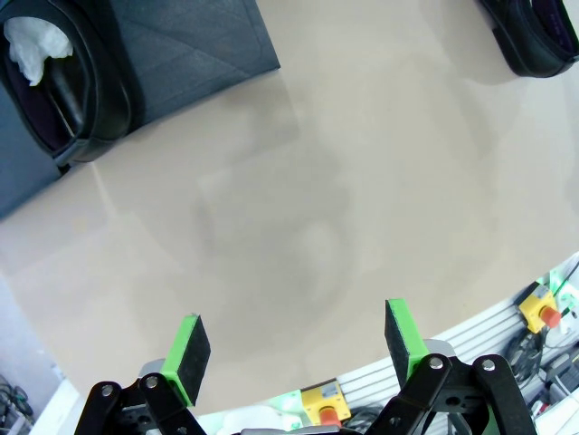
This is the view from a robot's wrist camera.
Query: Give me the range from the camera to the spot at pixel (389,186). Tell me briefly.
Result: Roughly 34.8 cm from the viewpoint.
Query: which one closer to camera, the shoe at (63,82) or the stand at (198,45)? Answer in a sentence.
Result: I'd say the shoe.
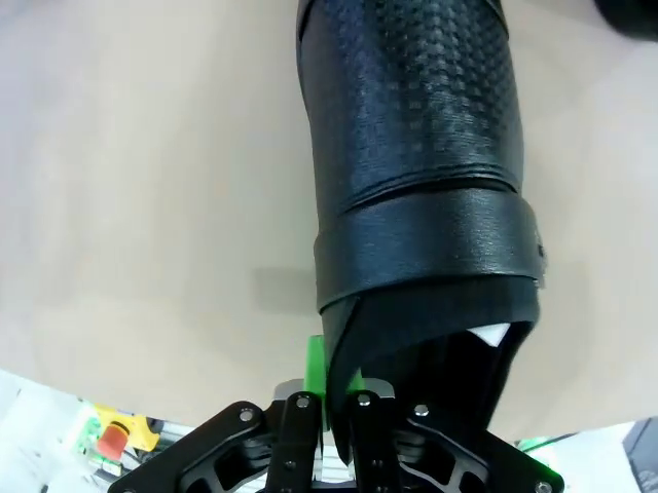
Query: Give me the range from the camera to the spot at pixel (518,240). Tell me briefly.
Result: Roughly 8.6 cm from the viewpoint.
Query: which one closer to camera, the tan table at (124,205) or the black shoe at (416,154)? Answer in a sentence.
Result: I'd say the black shoe.
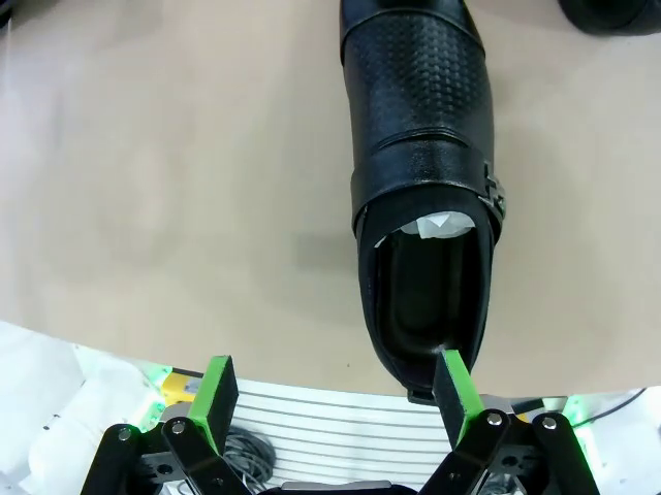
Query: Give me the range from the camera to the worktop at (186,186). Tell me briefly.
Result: Roughly 27.2 cm from the viewpoint.
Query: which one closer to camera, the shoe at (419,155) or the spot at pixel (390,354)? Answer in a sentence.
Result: I'd say the shoe at (419,155).
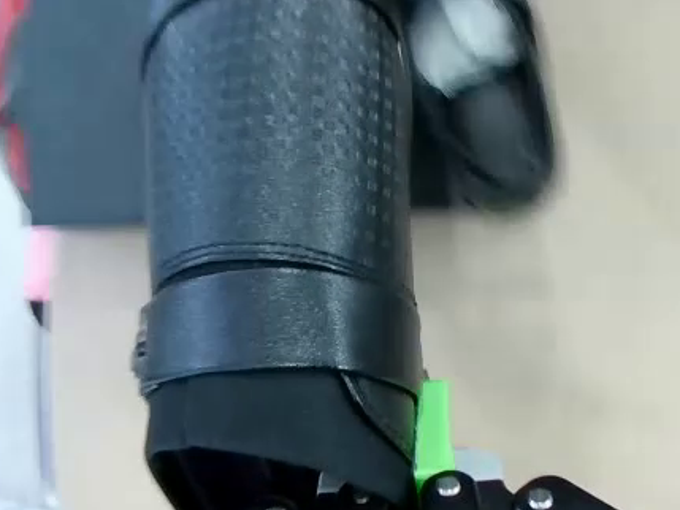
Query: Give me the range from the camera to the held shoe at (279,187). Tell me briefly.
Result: Roughly 11.1 cm from the viewpoint.
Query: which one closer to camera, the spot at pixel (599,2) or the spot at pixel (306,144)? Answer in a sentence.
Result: I'd say the spot at pixel (306,144).
